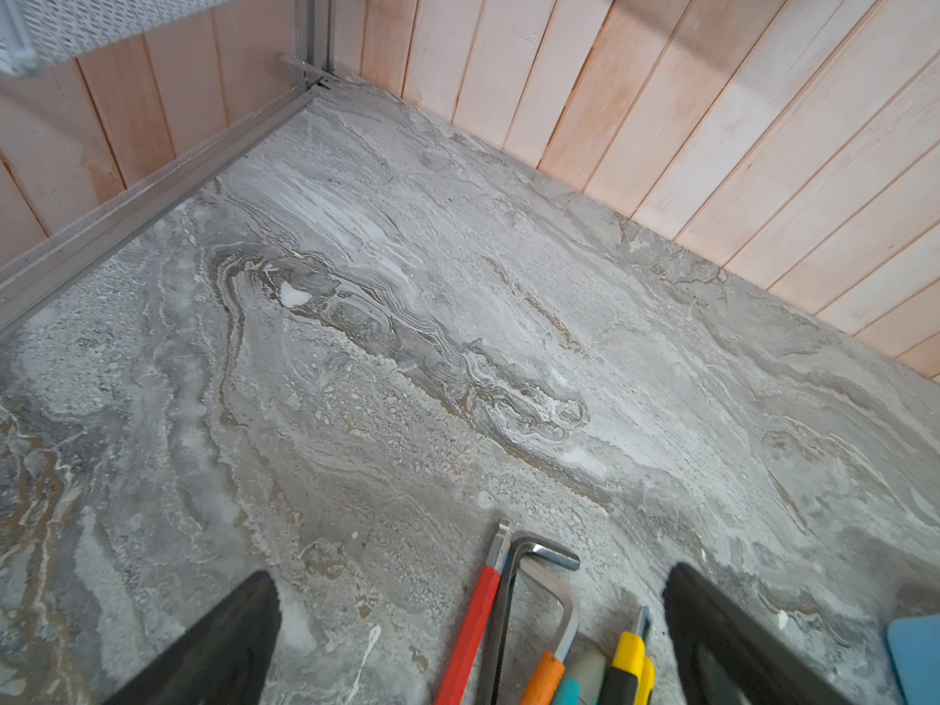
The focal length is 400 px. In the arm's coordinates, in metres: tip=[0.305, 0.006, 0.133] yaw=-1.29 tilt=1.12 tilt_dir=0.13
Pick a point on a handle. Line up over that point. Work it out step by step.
Handle: pixel (455, 679)
Spot straight below the gripper: (387, 635)
Error right in the image ≈ 0.033 m
Error up in the image ≈ -0.017 m
Image right, in the arm's axes = (cos(yaw), sin(yaw)) = (cos(-1.29), sin(-1.29)) = (0.277, -0.961)
Image up, in the arm's axes = (-sin(yaw), cos(yaw)) = (0.961, 0.277)
Move = error right * image right + error up * image up = 0.033 * (0.277, -0.961) + (-0.017) * (0.961, 0.277) = (-0.007, -0.036) m
Goal = tip + move = (0.305, 0.006) + (-0.007, -0.036) = (0.298, -0.030) m
Length of the move = sqrt((-0.007)^2 + (-0.036)^2) = 0.037 m
Lined up before the move (within 0.02 m)? 0.037 >= 0.02, so no
